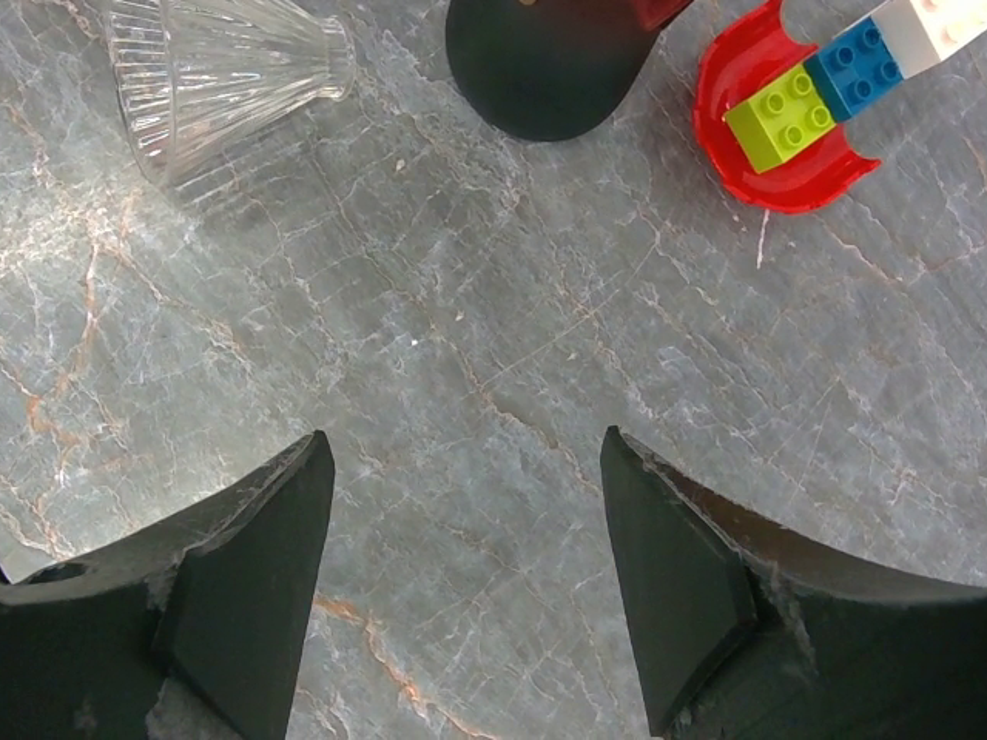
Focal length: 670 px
(1) i need the depth for the Lego toy @ (850, 68)
I need it in centimeters. Return JSON.
Solution: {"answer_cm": 28.3}
(2) Is the Lego toy @ (850, 68)'s width under 2 centimeters? Return JSON.
Solution: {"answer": false}
